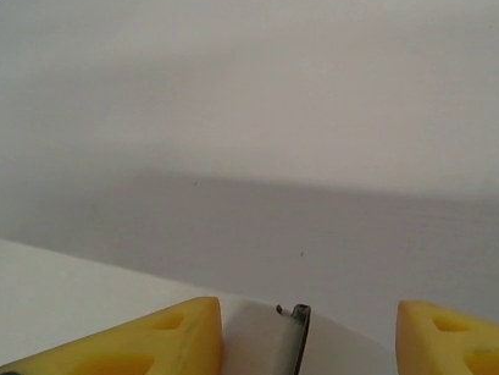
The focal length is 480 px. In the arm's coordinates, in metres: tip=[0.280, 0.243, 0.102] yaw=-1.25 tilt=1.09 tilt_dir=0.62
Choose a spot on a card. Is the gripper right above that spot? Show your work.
Card: pixel (28, 274)
Where the gripper would land: (315, 320)
Gap right in the picture ≈ -0.082 m
Gap up in the picture ≈ 0.018 m
Picture right, in the arm's axes = (cos(yaw), sin(yaw)) = (cos(-1.25), sin(-1.25)) = (0.315, -0.949)
Picture up, in the arm's axes = (-sin(yaw), cos(yaw)) = (0.949, 0.315)
Move = gap right × picture right + gap up × picture up = -0.082 × (0.315, -0.949) + 0.018 × (0.949, 0.315) = (-0.009, 0.083) m
New position = tip + move = (0.280, 0.243) + (-0.009, 0.083) = (0.271, 0.326) m
Distance to move = √((-0.009)² + 0.083²) = 0.083 m
Lined up (within 0.02 m)? 0.083 ≥ 0.02, so no
